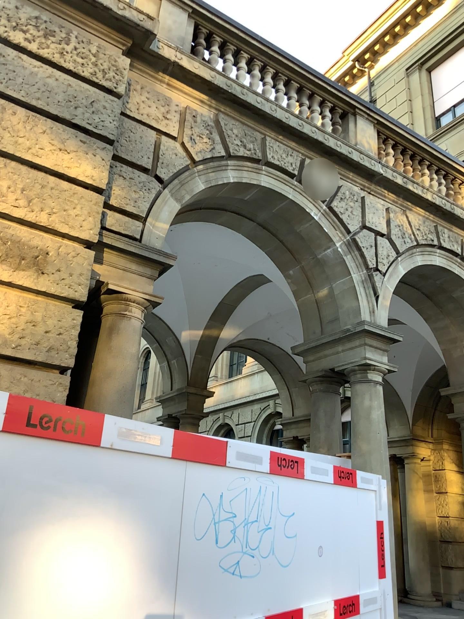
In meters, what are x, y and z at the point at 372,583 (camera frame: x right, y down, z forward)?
(1.31, 2.59, 4.75)

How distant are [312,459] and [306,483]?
7.5 inches

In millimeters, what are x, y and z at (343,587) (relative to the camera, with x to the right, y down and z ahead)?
(913, 2316, 4184)

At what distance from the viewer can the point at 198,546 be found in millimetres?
2840

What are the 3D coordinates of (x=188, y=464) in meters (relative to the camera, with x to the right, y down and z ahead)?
(-0.24, 0.90, 2.88)

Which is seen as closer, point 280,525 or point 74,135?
point 280,525

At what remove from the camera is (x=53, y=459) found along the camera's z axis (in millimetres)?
2162

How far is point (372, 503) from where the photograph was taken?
4.90 metres

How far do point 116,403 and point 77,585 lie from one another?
6.50 feet

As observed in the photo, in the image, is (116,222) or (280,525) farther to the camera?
(116,222)

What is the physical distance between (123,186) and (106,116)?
2.11 feet

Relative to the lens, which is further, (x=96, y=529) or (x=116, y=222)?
(x=116, y=222)

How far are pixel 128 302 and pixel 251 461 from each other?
176 centimetres

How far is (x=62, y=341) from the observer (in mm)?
3697

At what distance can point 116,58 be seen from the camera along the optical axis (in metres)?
4.77

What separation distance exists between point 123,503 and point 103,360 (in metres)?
1.88

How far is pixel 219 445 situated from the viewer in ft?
10.1

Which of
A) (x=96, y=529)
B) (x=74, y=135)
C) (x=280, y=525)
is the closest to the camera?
(x=96, y=529)

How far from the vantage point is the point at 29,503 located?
2033 mm

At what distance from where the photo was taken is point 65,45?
4461 mm

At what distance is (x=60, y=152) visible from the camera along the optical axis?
4.13 m

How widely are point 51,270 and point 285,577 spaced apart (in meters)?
2.72

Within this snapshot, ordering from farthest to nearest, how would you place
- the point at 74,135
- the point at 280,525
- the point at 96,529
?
the point at 74,135, the point at 280,525, the point at 96,529
